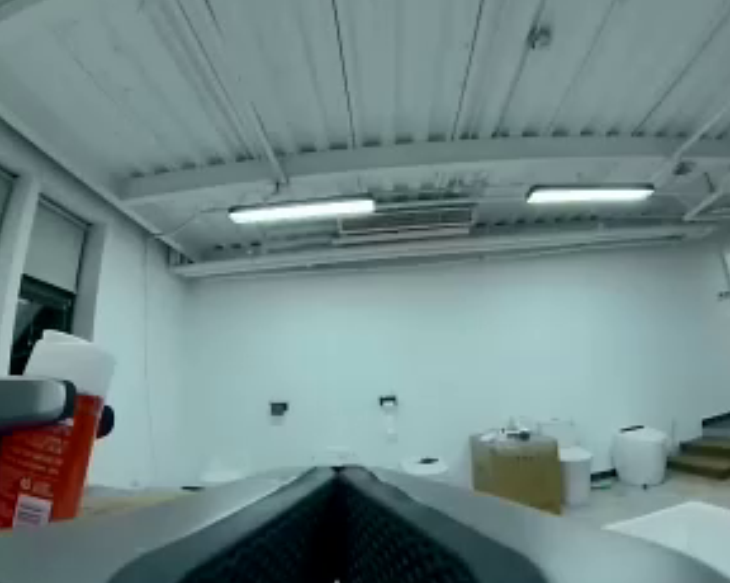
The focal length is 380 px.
Q: At what distance from the camera does the bottle at [46, 460] appear?
A: 0.18 m
Q: I'm trying to tell which is farther from the camera, pixel [533, 275] or pixel [105, 110].
A: Pixel [533, 275]
Q: How far is pixel [122, 280] from where the picture was taken?
A: 3.13 m
